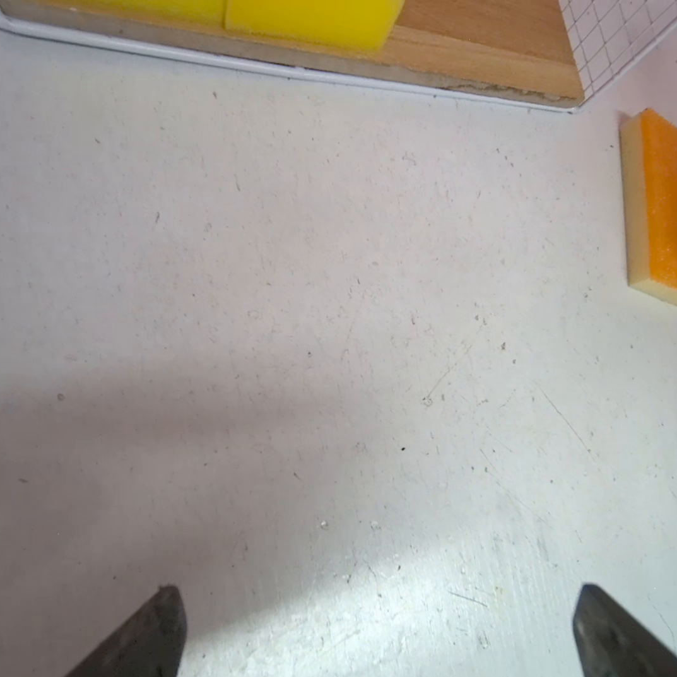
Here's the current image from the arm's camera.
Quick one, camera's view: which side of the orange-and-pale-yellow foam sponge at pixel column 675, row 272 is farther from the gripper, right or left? right
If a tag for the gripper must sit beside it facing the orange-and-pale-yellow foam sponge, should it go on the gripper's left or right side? right
